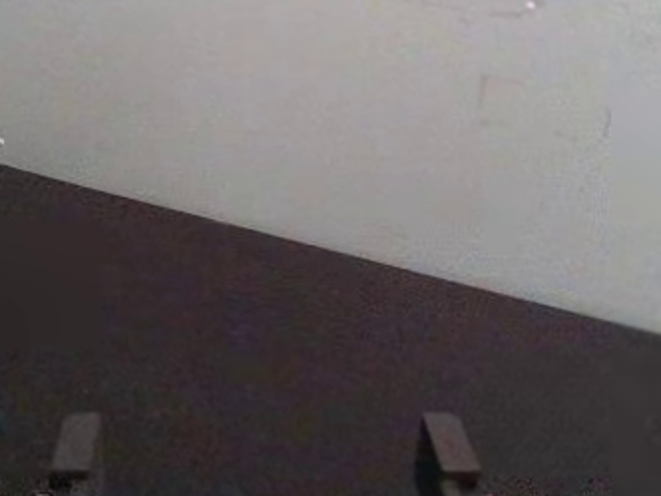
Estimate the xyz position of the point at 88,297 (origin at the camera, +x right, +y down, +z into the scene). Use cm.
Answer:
(-11.1, 2.3, 35.2)

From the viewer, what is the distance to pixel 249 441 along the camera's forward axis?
0.308 metres

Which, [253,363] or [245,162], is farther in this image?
[245,162]

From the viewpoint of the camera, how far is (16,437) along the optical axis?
10.87 inches

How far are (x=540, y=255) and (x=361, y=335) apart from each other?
4.80 inches

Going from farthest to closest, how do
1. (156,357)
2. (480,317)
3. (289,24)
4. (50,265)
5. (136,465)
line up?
(480,317) → (289,24) → (50,265) → (156,357) → (136,465)

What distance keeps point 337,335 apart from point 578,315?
14.5 cm

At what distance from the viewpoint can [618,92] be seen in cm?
39.5

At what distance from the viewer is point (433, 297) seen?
423mm

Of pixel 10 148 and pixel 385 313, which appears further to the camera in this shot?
pixel 10 148

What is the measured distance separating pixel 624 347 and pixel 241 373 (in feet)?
0.684

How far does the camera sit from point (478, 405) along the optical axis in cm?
36.2

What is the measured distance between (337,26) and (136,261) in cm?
15.4

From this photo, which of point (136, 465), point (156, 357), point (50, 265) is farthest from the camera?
point (50, 265)

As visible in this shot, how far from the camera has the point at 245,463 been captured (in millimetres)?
299

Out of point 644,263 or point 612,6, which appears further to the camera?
point 644,263

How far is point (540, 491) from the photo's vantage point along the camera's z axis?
329mm

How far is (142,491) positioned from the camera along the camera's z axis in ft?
0.901

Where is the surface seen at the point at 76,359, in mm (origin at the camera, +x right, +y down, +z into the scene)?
(-105, 46, 317)

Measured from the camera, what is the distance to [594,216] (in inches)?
16.87

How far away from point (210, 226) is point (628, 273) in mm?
225

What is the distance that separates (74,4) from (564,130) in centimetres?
25.9

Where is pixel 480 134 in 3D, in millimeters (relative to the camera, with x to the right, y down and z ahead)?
(76, -58, 410)
